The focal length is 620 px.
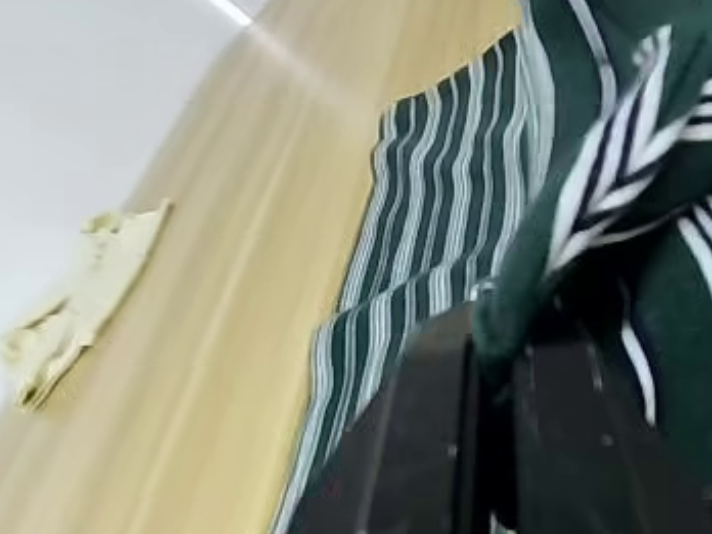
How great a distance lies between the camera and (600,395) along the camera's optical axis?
0.220 ft

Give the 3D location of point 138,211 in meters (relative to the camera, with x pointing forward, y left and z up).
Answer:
(0.778, 0.244, 0.065)

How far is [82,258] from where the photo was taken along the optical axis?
2.522ft

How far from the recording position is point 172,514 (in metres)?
0.34

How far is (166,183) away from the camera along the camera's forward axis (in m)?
0.77

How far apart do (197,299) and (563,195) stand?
1.424ft

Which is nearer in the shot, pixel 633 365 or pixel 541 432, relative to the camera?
pixel 541 432

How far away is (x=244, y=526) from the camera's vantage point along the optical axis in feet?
0.95

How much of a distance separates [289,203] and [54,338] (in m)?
0.35

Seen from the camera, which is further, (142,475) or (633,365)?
(142,475)

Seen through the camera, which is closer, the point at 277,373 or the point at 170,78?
the point at 277,373

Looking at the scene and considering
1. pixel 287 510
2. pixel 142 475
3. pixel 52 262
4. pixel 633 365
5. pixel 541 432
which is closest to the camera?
pixel 541 432

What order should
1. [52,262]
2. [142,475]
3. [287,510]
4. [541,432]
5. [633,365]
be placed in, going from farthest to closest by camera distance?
[52,262] > [142,475] > [287,510] > [633,365] > [541,432]

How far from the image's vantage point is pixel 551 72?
123 mm

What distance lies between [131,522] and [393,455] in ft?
1.14

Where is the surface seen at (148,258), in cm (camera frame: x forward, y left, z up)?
(65.3, 19.5, 0.9)

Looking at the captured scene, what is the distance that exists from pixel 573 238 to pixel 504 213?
6.12 inches

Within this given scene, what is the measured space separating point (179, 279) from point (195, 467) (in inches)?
8.90

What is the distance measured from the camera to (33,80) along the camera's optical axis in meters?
0.84

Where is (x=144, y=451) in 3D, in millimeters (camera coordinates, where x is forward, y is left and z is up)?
(410, 123, -110)

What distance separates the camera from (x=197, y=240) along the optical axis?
574 mm

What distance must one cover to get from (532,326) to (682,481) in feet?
0.09

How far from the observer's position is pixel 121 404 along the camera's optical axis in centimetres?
48.0
